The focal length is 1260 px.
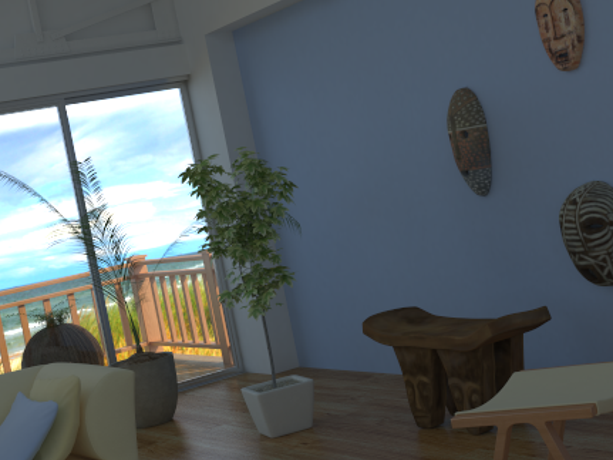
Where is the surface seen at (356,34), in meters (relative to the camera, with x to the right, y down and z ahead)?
(0.27, -1.07, 6.85)

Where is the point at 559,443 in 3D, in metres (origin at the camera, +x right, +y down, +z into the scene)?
(0.73, 0.62, 3.67)

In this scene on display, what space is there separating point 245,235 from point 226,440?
1.04 m

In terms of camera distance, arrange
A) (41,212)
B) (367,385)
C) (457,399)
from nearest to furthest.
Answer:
(457,399)
(367,385)
(41,212)

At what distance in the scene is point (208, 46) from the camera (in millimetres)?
7985

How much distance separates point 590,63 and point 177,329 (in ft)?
12.4

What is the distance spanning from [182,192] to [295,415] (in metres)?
2.56

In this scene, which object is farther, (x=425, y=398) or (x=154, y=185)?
(x=154, y=185)

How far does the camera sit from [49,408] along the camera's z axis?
4.60 m

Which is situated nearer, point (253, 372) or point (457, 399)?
point (457, 399)

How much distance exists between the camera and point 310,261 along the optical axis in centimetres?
778

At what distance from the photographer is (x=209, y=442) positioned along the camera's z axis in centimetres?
634

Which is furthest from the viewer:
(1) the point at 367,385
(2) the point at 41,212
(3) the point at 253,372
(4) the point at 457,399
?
(3) the point at 253,372

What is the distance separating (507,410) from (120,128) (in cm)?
486

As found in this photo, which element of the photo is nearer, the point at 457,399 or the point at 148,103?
the point at 457,399

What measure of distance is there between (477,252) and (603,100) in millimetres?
1247

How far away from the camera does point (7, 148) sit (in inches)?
303

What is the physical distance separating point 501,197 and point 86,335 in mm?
3040

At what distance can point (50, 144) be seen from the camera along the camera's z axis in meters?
7.82

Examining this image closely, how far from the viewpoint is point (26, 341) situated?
7685mm

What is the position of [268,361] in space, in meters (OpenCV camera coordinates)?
(-0.24, 0.83, 8.09)

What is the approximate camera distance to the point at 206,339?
8.33 meters

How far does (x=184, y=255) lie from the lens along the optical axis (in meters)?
8.28
